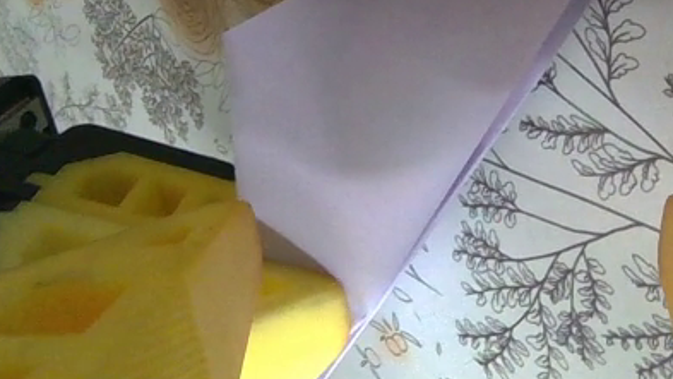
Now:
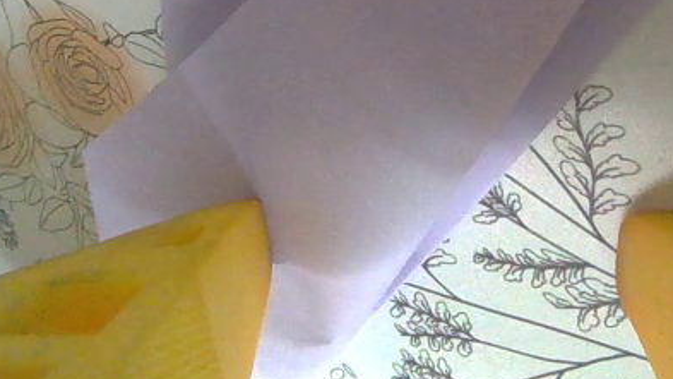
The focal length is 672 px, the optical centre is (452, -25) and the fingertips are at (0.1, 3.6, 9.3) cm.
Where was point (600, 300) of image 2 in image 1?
[616, 167]
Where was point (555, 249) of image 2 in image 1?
[581, 115]
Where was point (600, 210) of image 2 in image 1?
[615, 74]
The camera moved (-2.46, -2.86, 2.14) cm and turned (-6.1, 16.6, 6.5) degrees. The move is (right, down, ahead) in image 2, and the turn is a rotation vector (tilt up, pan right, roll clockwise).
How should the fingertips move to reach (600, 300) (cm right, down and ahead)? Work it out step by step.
In image 1: (616, 167)
Lens distortion: small
With the camera's turn undone = (616, 167) rotated by (6.1, -16.6, -6.5) degrees = (432, 79)
Disparity in y = 79 - 300 = -221 px
Pixels from centre = 79 - (-25) = 104 px
Depth = (focal length * move down - pixels from centre * move ahead) / disparity = (672 * (-2.86) - 104 * 2.14) / (-221) = (-1921.92 - 222.56) / (-221) = -2144.48 / (-221) = 9.7 cm
Right of the camera = (x - centre x) * depth / focal length = (600 - 452) * 9.7 / 672 = 2.1 cm
Down from the camera = (y - centre y) * depth / focal length = (300 - (-25)) * 9.7 / 672 = 4.7 cm
Offset = (right, down, depth) - fingertips = (2.1, 4.7, 9.7) - (0.1, 3.6, 9.3) = (2.0, 1.1, 0.4) cm
Is that point where the fingertips would close? maybe
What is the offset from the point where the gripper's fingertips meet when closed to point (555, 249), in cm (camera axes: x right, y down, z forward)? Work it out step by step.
In image 1: (581, 115)
Lens distortion: small
With the camera's turn undone = (581, 115) rotated by (6.1, -16.6, -6.5) degrees = (395, 36)
Disparity in y = 36 - 249 = -213 px
Pixels from centre = 36 - (-25) = 61 px
Depth = (focal length * move down - pixels from centre * move ahead) / disparity = (672 * (-2.86) - 61 * 2.14) / (-213) = (-1921.92 - 130.54) / (-213) = -2052.46 / (-213) = 9.6 cm
Right of the camera = (x - centre x) * depth / focal length = (555 - 452) * 9.6 / 672 = 1.5 cm
Down from the camera = (y - centre y) * depth / focal length = (249 - (-25)) * 9.6 / 672 = 3.9 cm
Offset = (right, down, depth) - fingertips = (1.5, 3.9, 9.6) - (0.1, 3.6, 9.3) = (1.4, 0.3, 0.3) cm
Is that point where the fingertips would close? yes
